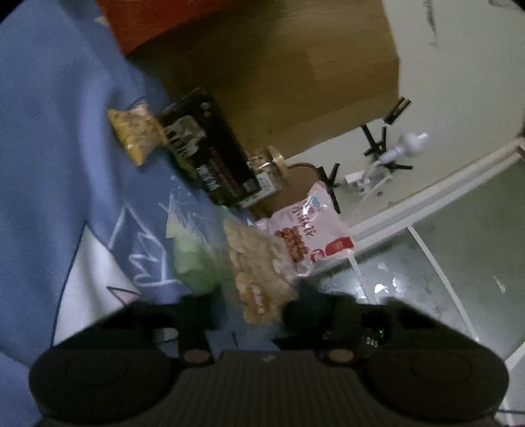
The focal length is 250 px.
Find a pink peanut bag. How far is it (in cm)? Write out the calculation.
Position in the image: (308, 233)
Opposite edges: (290, 205), (328, 262)
Apparent size = sqrt((328 - 290)^2 + (262 - 205)^2) = 69 px
Real size ≈ 19.2 cm
Distance from the camera = focal length * real size / apparent size = 250 * 19.2 / 69 = 69.6 cm
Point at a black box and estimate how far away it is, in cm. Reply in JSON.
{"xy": [210, 154], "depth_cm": 34.5}
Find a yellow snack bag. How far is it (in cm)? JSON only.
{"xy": [135, 135], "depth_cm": 19.5}
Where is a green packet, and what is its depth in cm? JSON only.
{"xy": [194, 263], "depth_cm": 20.7}
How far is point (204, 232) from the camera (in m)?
0.306
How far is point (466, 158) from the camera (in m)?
0.771
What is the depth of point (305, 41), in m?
0.397
